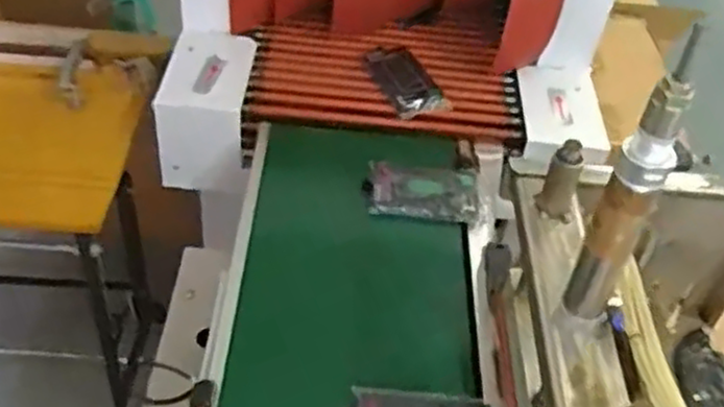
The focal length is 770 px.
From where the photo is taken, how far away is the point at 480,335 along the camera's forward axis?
84.0cm

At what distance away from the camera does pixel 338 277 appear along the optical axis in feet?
3.901

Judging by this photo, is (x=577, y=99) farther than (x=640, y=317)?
Yes

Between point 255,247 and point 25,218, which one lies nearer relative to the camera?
point 25,218

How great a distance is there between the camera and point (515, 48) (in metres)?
1.152

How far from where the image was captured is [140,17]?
244.2 centimetres

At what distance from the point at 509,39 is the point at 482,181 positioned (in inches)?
8.99

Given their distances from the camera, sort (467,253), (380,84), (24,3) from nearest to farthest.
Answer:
(467,253) < (380,84) < (24,3)

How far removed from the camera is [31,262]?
5.352 feet

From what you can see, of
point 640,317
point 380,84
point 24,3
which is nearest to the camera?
point 640,317

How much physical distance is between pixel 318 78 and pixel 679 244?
57.5cm

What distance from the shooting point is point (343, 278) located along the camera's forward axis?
1.189 m

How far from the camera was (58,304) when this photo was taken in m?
1.681

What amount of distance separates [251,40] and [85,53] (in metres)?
0.270

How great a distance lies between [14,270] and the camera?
5.350 feet

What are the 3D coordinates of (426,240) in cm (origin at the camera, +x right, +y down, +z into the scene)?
(9.6, 5.6, 115.8)

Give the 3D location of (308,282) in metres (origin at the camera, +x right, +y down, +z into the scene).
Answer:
(-0.083, 0.121, 1.190)

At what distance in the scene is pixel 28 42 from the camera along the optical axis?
1194 millimetres

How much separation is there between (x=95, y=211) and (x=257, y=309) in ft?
0.986

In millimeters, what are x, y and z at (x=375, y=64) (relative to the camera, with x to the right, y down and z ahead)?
(20, -211, 1169)

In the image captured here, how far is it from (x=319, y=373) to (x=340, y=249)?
19.3 cm

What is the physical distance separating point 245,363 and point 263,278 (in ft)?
0.444

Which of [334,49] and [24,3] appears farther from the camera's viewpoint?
[24,3]
